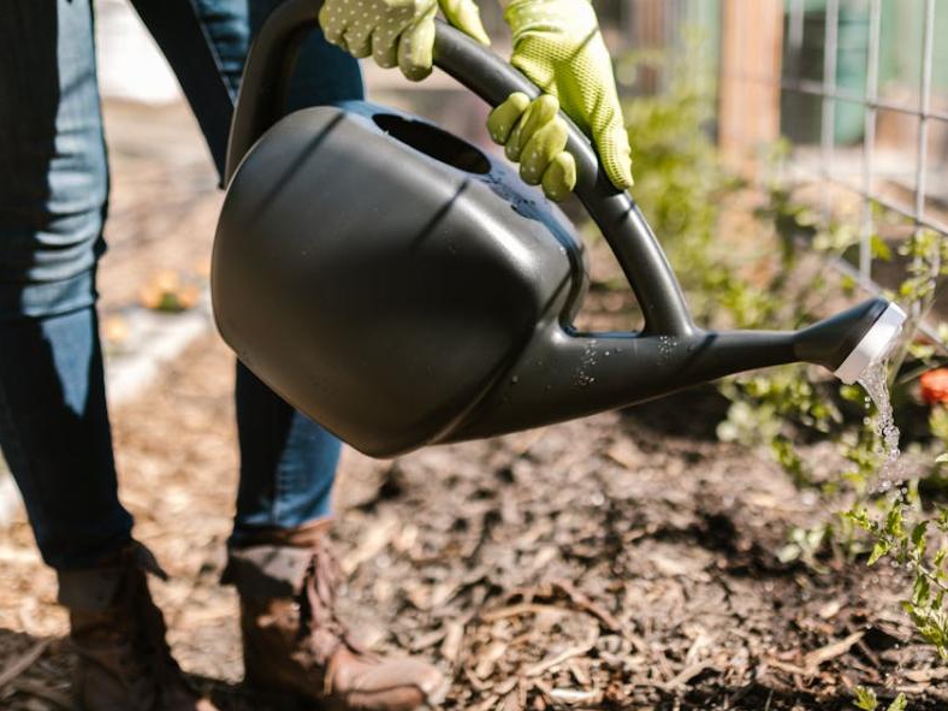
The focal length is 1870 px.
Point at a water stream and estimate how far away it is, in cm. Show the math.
Pixel: (883, 424)
Endpoints: (875, 362), (892, 486)
Span in pixels = sqrt((892 - 875)^2 + (486 - 362)^2) = 125 px
Real span ≈ 10.3 cm
Depth = focal length * real span / span in pixels = 1870 * 10.3 / 125 = 154.1 cm
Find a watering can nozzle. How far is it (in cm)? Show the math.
Pixel: (853, 338)
Endpoints: (805, 360), (906, 315)
Span in pixels = sqrt((906 - 805)^2 + (360 - 315)^2) = 111 px
Real span ≈ 8.2 cm
Depth = focal length * real span / span in pixels = 1870 * 8.2 / 111 = 138.1 cm
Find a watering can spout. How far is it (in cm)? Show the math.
Pixel: (668, 363)
Endpoints: (448, 438), (902, 320)
Span in pixels = sqrt((902 - 448)^2 + (438 - 320)^2) = 469 px
Real span ≈ 36.2 cm
Depth = focal length * real span / span in pixels = 1870 * 36.2 / 469 = 144.3 cm
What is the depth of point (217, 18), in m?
1.630
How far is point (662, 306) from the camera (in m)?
1.445
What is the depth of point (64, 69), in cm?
158.9
